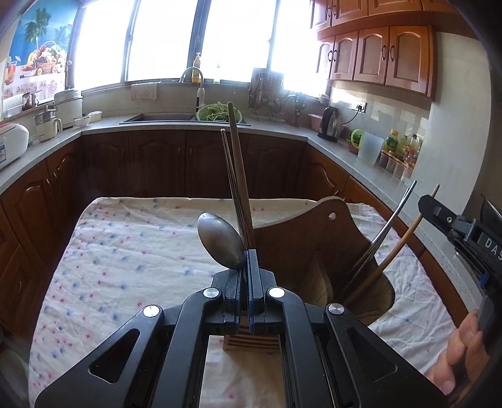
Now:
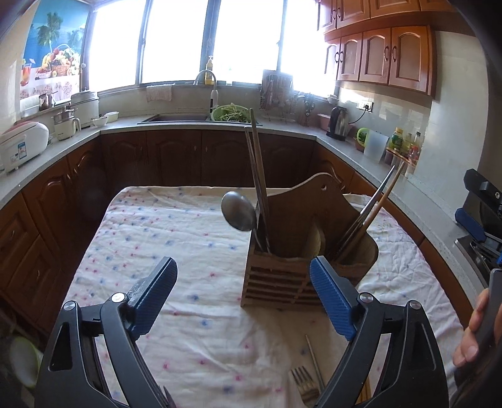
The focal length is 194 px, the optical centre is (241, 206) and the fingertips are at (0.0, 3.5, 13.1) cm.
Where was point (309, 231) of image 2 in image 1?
[310, 267]
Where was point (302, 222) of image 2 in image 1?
[301, 257]
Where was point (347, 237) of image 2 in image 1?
[354, 272]
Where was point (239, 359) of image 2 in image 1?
out of view
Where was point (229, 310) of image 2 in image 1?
[209, 354]
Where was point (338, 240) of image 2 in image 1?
[342, 276]
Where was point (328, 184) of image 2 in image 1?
[338, 212]
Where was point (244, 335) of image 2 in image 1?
[228, 384]
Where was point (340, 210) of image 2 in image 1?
[349, 241]
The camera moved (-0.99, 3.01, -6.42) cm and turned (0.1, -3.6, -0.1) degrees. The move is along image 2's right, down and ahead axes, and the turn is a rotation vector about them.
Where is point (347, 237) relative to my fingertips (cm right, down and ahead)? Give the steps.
Match in image 1: (354, 272)
Lens distortion: too large to triangulate
Depth ≈ 22.4 cm
Right of the camera ≈ 13.8 cm
Down from the camera ≈ 4.1 cm
Offset = (right, down, depth) - fingertips = (13.8, 4.1, 22.4) - (0.0, 3.5, 13.1) = (13.8, 0.6, 9.3) cm
Would the fingertips close on that exact spot? no
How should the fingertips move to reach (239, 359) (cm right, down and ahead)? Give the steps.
Match in image 1: out of view, so can't triangulate
Depth ≈ 18.3 cm
Right of the camera ≈ -0.2 cm
Down from the camera ≈ 18.8 cm
Offset = (right, down, depth) - fingertips = (-0.2, 18.8, 18.3) - (0.0, 3.5, 13.1) = (-0.2, 15.3, 5.2) cm
Would the fingertips close on that exact spot? no
